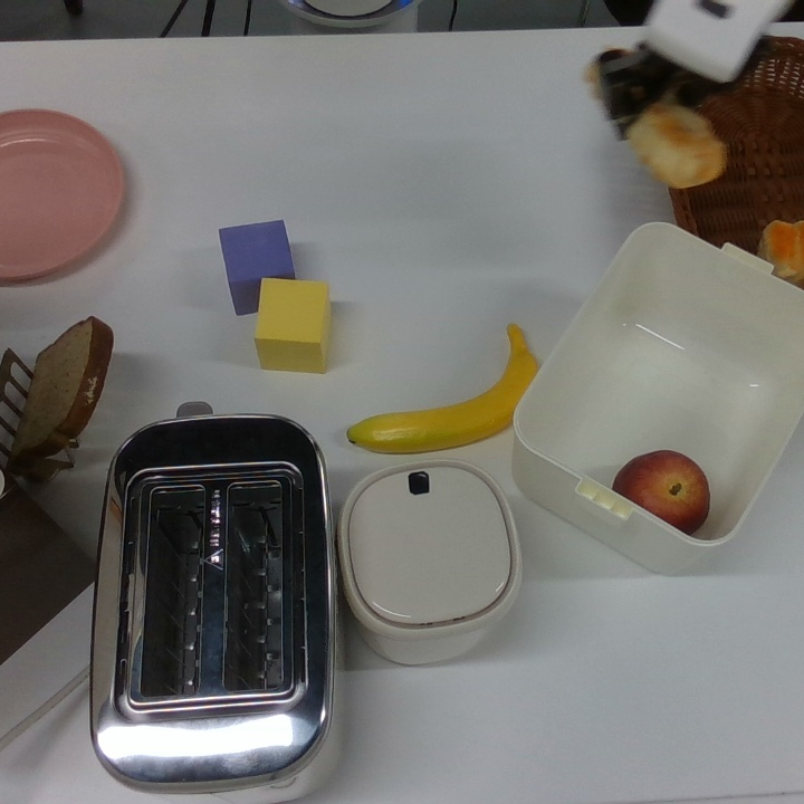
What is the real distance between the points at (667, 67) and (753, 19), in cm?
12.4
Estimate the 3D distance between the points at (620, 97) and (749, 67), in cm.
10.7
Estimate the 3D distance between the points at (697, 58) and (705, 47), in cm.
1.1
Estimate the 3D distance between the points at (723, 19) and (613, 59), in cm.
12.5
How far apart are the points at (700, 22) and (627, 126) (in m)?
0.20
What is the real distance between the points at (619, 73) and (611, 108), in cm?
4.4
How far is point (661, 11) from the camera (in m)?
0.62
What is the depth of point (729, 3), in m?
0.61
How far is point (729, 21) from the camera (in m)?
0.61
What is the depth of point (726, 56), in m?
0.61
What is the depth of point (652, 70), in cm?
73.5
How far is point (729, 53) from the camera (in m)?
0.61
